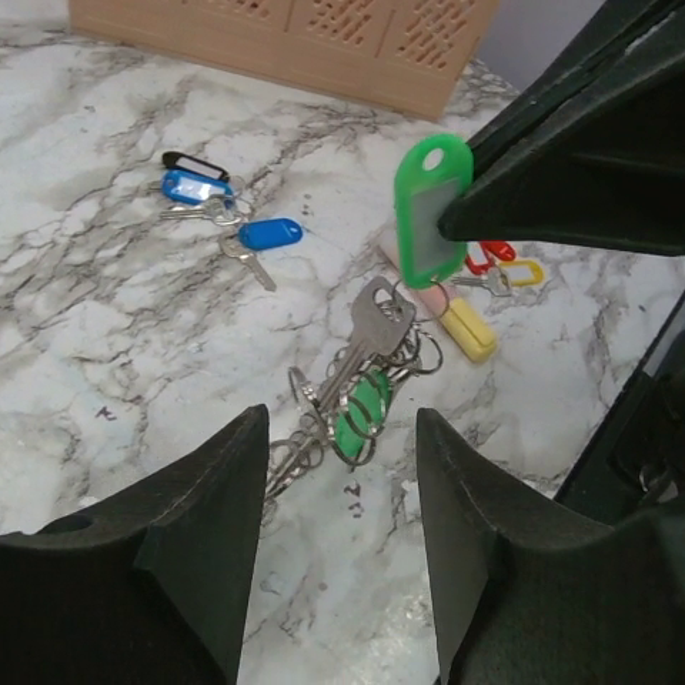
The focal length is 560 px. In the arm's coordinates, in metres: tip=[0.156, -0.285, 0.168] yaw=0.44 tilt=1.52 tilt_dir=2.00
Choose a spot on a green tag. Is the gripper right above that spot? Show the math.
Green tag: at (427, 186)
Spot straight below the gripper: (242, 574)
Error right in the image ≈ 0.005 m
Error up in the image ≈ 0.042 m
Image right, in the arm's axes = (cos(yaw), sin(yaw)) = (cos(0.44), sin(0.44)) = (0.905, 0.426)
Image up, in the arm's axes = (-sin(yaw), cos(yaw)) = (-0.426, 0.905)
Move = error right · image right + error up · image up = 0.005 · (0.905, 0.426) + 0.042 · (-0.426, 0.905) = (-0.013, 0.040) m
Target = tip + move = (0.156, -0.285) + (-0.013, 0.040) = (0.143, -0.245) m
Length of the move = √((-0.013)² + 0.040²) = 0.042 m
Lined up (within 0.02 m)? 0.042 ≥ 0.02, so no
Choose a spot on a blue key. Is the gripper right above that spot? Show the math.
Blue key: at (266, 234)
Spot straight below the gripper: (242, 574)
Error right in the image ≈ -0.016 m (as if seen from straight overhead; perspective puts the point's pixel right of the landing spot)
Error up in the image ≈ 0.220 m
Image right, in the arm's axes = (cos(yaw), sin(yaw)) = (cos(0.44), sin(0.44)) = (0.905, 0.426)
Image up, in the arm's axes = (-sin(yaw), cos(yaw)) = (-0.426, 0.905)
Move = error right · image right + error up · image up = -0.016 · (0.905, 0.426) + 0.220 · (-0.426, 0.905) = (-0.108, 0.192) m
Target = tip + move = (0.156, -0.285) + (-0.108, 0.192) = (0.048, -0.093) m
Length of the move = √((-0.108)² + 0.192²) = 0.220 m
Lined up (within 0.02 m)? 0.220 ≥ 0.02, so no
